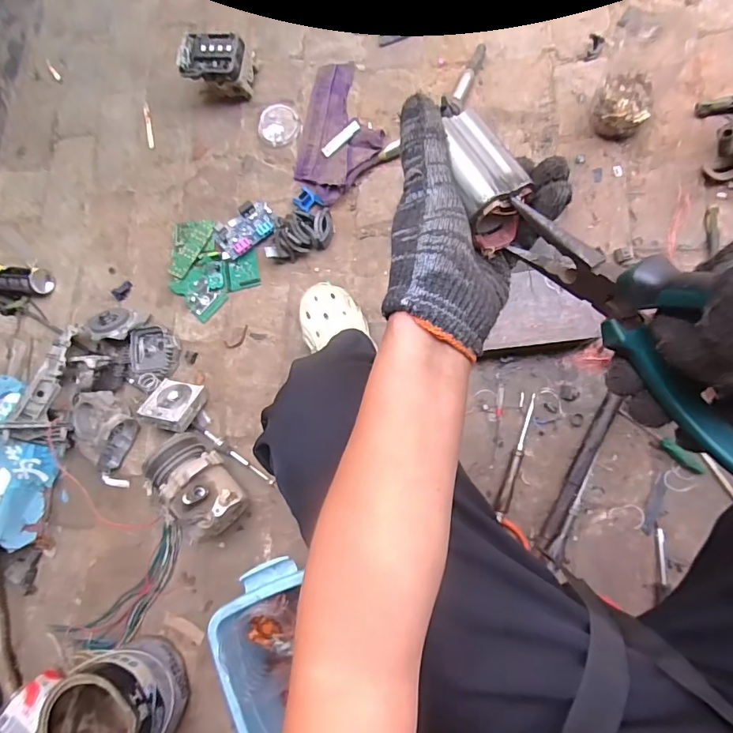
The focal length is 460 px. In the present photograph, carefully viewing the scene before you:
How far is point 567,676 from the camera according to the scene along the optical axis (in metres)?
0.35

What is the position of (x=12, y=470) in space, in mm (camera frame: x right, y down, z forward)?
(-663, 194, 858)

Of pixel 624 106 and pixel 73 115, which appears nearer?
pixel 624 106

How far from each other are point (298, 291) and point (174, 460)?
0.37 m

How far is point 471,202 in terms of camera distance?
0.26 metres

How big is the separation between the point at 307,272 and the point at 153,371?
0.35 m

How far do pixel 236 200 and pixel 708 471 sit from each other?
0.92 metres

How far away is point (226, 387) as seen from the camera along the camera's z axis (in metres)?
0.85

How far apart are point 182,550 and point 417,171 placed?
830 millimetres

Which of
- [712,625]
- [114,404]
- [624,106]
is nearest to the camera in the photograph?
[712,625]

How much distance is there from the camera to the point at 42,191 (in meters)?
0.97

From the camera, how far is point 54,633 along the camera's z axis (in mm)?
871

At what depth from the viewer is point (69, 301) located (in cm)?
95.3

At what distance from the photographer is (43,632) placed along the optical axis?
89.3 centimetres

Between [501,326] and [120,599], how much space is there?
857mm

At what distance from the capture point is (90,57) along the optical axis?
0.98 m

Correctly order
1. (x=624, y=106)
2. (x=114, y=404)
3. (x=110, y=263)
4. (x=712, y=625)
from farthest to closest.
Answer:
(x=110, y=263)
(x=114, y=404)
(x=624, y=106)
(x=712, y=625)

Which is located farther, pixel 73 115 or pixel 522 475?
pixel 73 115

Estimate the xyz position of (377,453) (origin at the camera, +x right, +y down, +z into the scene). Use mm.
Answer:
(7, 50, 261)

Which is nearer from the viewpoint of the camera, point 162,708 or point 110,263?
point 162,708

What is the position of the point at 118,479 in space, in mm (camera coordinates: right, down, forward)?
(-486, 223, 901)

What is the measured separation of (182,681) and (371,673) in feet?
2.44

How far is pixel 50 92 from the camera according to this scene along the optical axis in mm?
988
